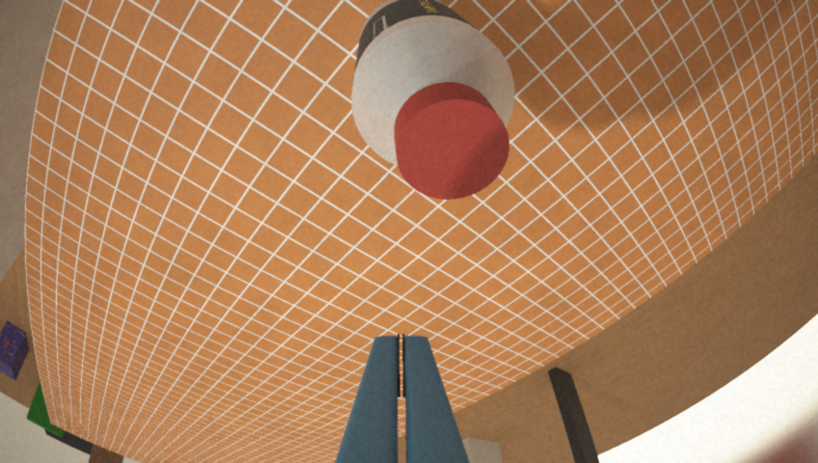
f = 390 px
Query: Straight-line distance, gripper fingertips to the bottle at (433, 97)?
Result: about 2.5 in
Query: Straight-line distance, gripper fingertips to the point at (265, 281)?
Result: about 8.6 in
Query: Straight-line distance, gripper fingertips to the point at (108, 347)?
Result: about 17.5 in
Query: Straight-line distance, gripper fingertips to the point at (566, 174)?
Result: about 7.7 in
